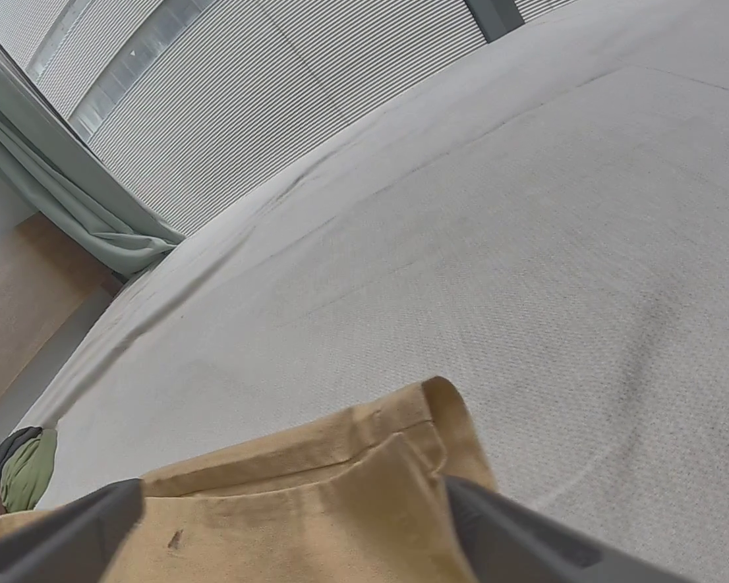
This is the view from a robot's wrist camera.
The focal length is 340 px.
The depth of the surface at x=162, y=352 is 35 centimeters.
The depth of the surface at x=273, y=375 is 20 centimeters.
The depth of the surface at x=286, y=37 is 87 centimeters.
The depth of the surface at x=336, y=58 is 92 centimeters.
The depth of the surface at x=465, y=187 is 26 centimeters.
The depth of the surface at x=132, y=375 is 35 centimeters.
